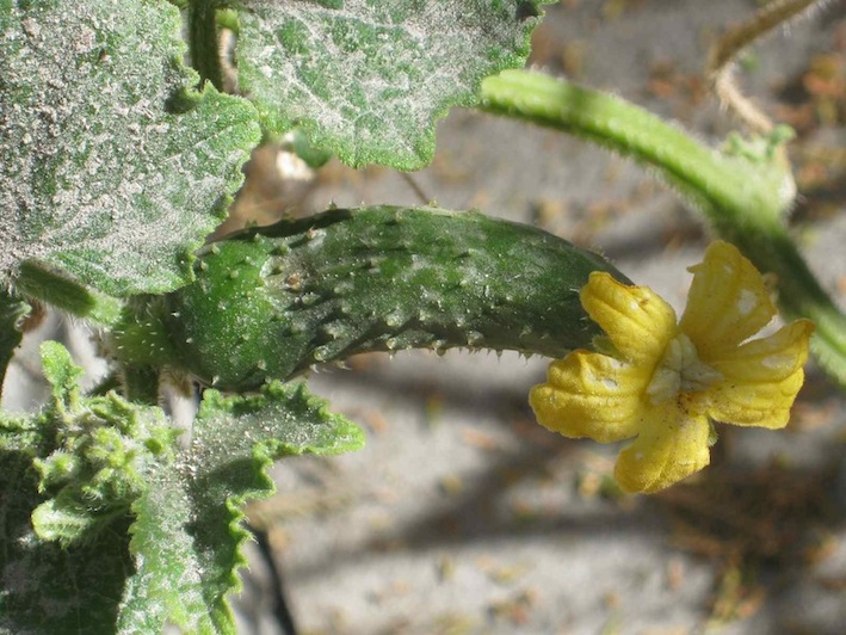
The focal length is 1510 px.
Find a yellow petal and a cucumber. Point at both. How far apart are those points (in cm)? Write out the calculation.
Yellow petal: at (591, 398), depth ≈ 20.1 cm
Cucumber: at (376, 293), depth ≈ 21.8 cm
Difference in the image plane ≈ 3.2 cm
Depth difference = 21.8 − 20.1 = 1.7 cm
Distance = √(difference in the image plane² + depth difference²) = √(3.2² + 1.7²) = 3.6 cm
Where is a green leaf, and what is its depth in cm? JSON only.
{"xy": [214, 503], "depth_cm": 20.4}
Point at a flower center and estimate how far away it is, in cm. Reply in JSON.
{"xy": [680, 373], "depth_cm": 20.7}
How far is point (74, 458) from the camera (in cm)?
20.3
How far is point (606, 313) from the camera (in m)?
0.202
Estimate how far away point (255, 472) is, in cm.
20.2
